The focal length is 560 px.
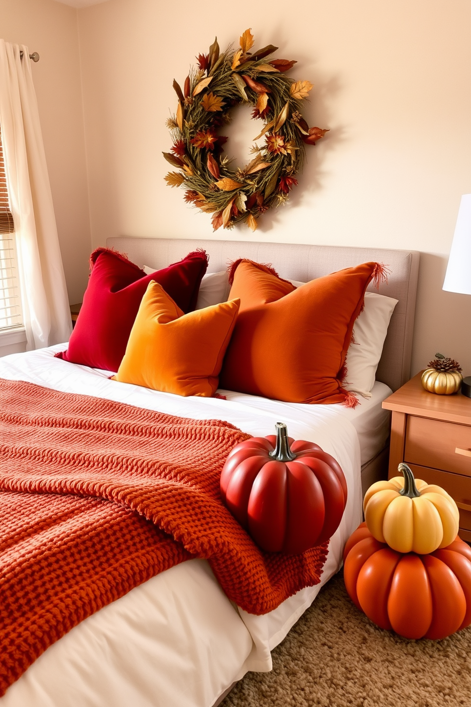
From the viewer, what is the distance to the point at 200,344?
2.08 meters

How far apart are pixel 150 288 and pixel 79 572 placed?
1462mm

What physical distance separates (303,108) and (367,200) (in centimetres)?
53

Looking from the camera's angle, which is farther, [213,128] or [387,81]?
[213,128]

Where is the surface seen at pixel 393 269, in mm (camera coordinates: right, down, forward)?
(647, -344, 2313)

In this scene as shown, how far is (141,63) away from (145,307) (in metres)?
1.65

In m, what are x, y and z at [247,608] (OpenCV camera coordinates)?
(0.03, 0.57, 1.26)

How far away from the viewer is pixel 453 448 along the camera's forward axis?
1931mm

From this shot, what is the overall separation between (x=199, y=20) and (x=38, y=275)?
1.55m

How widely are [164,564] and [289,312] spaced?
117 cm

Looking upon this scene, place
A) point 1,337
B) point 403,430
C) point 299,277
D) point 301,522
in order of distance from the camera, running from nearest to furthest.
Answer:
point 301,522 < point 403,430 < point 299,277 < point 1,337

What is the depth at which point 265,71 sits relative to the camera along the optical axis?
8.29ft

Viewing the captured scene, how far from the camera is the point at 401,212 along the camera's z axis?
7.80ft

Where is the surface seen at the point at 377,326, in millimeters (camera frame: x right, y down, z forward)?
(572, -109, 2266)

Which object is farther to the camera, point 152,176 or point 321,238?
point 152,176

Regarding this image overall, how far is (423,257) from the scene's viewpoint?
235 centimetres

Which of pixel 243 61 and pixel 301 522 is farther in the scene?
pixel 243 61

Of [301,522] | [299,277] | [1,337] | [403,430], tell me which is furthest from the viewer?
[1,337]

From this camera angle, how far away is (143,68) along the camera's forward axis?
3102 millimetres

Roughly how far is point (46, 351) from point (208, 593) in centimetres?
183

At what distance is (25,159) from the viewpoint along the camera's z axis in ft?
9.70

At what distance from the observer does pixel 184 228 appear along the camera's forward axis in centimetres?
311

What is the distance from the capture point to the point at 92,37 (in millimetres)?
3288
